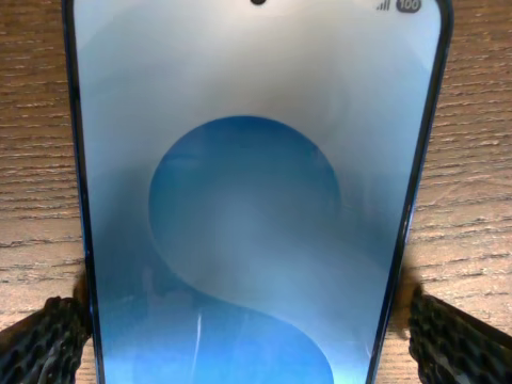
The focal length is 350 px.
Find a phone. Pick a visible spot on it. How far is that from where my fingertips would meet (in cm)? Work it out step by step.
Where the fingertips would meet: at (246, 315), depth ≈ 9.5 cm
Phone: at (253, 101), depth ≈ 7.7 cm
Forward = object depth - fingertip depth = 7.7 - 9.5 = -1.8 cm
Right of the fingertips ≈ 0.2 cm
Down from the fingertips ≈ -5.4 cm
Straight-line distance = sqrt(forward^2 + right^2 + down^2) = sqrt((-1.8)^2 + 0.2^2 + (-5.4)^2) = 5.7 cm
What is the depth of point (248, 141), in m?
0.08
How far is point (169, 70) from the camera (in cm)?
7.5
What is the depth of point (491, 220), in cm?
8.8
